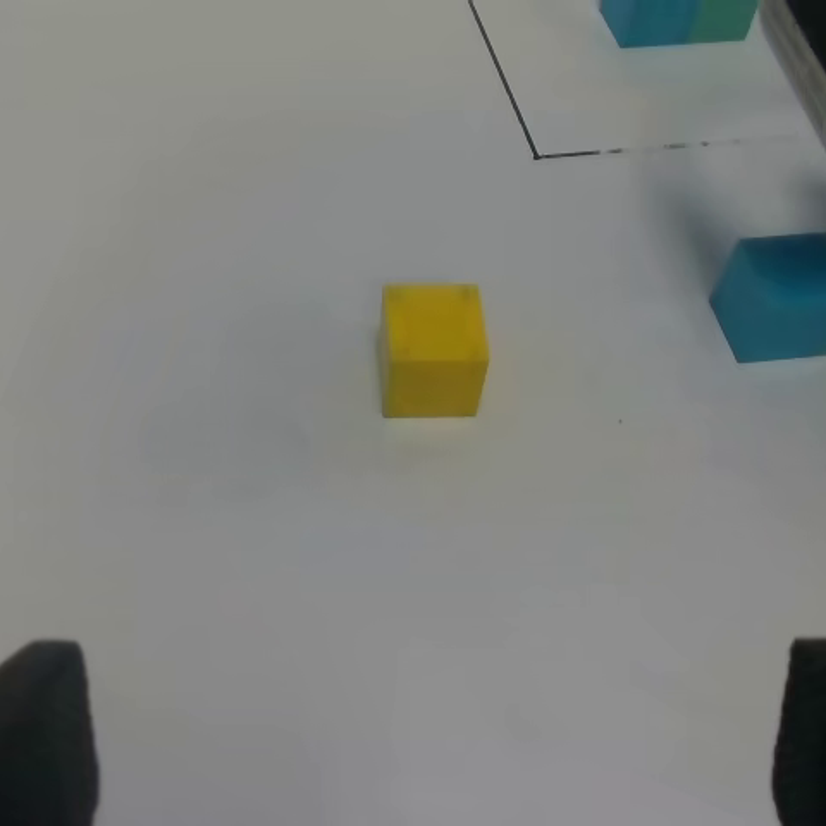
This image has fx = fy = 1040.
A bar sliding in from the left side of the image would reach which one last, the blue cube at x=797, y=296 or the yellow cube at x=434, y=351? Answer in JSON.
Answer: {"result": "the blue cube"}
To separate the blue cube at x=797, y=296 from the yellow cube at x=434, y=351 by inserting the gripper between them, on which side of the blue cube at x=797, y=296 does it enter in the image, right or left? Answer in JSON.
Answer: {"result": "left"}
